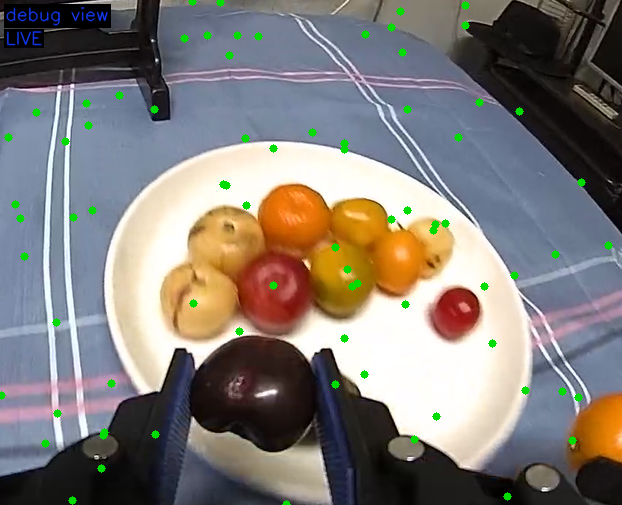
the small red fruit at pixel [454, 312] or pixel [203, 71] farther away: pixel [203, 71]
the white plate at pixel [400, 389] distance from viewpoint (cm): 25
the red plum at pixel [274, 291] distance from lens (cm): 23
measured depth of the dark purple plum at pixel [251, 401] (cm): 10
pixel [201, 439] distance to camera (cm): 18
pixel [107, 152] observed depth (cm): 34
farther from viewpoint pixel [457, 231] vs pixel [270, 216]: pixel [457, 231]
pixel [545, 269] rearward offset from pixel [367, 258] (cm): 6
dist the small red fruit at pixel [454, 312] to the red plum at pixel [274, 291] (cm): 11
